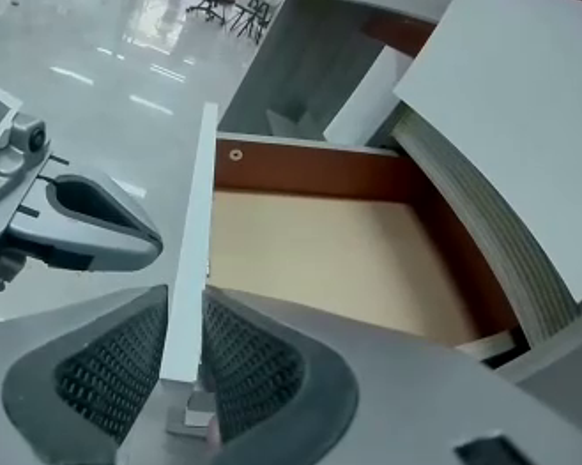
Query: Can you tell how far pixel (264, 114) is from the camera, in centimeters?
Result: 84.7 centimeters
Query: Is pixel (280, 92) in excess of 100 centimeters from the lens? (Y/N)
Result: N
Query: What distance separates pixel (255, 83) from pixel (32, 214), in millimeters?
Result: 790 millimeters
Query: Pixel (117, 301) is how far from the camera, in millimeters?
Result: 89 millimeters
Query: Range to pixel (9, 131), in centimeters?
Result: 9.7 centimeters
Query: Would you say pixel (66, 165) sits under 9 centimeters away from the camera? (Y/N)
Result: N
